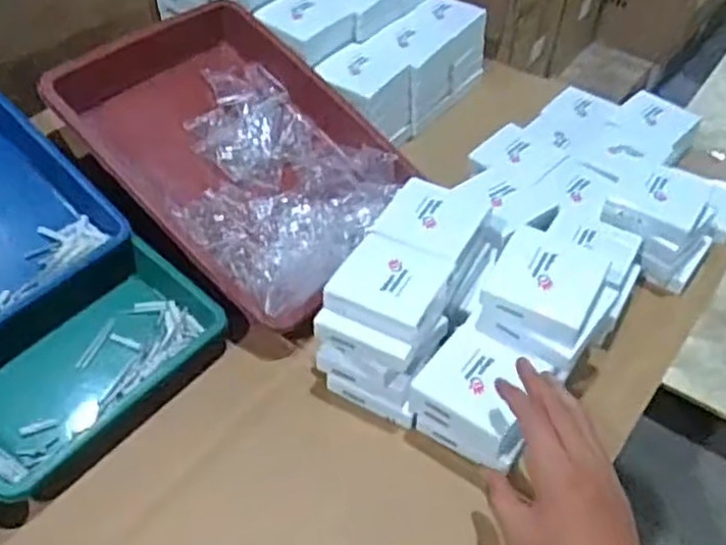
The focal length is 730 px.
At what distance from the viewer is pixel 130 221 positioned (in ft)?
2.261

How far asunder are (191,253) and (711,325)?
1.207 metres

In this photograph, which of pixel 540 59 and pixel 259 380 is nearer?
pixel 259 380

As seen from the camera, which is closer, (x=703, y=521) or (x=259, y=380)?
(x=259, y=380)

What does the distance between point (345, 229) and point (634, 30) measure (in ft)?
5.840

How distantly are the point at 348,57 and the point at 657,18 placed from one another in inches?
64.10

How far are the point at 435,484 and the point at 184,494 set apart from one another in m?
0.209

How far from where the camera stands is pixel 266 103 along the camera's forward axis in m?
0.816

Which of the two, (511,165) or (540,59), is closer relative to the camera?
(511,165)

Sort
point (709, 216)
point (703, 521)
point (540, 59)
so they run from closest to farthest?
point (709, 216) < point (703, 521) < point (540, 59)

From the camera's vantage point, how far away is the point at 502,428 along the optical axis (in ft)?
1.892

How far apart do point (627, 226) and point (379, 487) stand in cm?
35.9

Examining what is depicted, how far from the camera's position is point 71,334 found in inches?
26.43

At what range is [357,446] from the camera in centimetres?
63.2

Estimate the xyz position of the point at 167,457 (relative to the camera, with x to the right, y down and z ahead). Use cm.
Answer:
(-16.6, 15.7, 62.3)

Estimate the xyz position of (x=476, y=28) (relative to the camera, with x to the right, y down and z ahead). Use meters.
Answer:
(0.143, -0.307, 0.922)

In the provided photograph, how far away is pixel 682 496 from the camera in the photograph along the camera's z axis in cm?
136.4

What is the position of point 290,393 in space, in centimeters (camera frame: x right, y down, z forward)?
(-6.6, 10.9, 66.2)

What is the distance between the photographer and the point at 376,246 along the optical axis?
64.0 centimetres

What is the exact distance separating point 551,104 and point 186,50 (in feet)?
1.524

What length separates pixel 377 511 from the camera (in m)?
0.601

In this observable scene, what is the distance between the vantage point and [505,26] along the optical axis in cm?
180.3

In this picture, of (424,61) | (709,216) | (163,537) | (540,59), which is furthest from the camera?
(540,59)
